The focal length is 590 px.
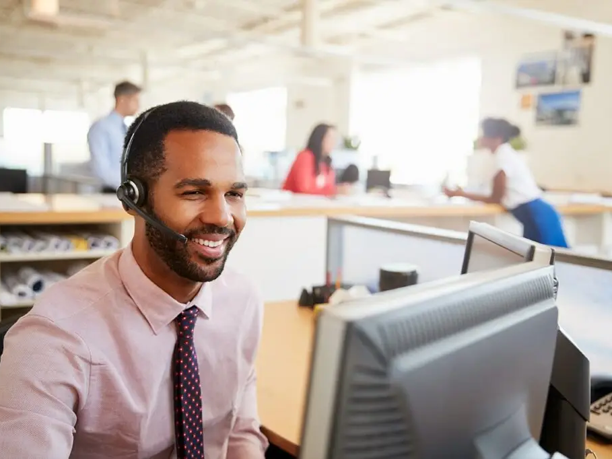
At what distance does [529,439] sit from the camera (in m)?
0.65

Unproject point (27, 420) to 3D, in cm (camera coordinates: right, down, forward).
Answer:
(-36, 25, 76)

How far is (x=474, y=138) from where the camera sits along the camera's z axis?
6.38 m

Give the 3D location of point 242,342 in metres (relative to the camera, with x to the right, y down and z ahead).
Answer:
(-0.12, 0.22, 1.14)

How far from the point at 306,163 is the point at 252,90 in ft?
28.1

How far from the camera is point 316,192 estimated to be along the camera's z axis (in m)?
4.10

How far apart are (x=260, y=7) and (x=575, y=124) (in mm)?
3879

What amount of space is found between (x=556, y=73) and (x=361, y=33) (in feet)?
10.1

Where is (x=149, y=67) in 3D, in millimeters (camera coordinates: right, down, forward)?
(-2681, -2768, 10164)

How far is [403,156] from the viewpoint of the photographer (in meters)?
8.49

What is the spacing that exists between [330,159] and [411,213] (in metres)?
1.00

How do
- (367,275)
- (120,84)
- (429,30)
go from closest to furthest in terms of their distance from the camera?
(367,275) < (120,84) < (429,30)

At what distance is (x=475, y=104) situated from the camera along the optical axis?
7.01 m

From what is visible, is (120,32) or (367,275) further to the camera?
(120,32)

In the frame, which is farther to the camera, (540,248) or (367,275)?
(367,275)

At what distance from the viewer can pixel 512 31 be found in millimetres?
6334

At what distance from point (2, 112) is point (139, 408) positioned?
15.5 meters

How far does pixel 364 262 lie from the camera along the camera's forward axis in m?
2.24

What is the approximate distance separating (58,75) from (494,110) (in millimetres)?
10144

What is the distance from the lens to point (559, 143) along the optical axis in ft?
19.2

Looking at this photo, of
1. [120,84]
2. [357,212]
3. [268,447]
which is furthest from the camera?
[120,84]

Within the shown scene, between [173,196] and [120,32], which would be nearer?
[173,196]

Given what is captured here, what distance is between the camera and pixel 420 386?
47 cm
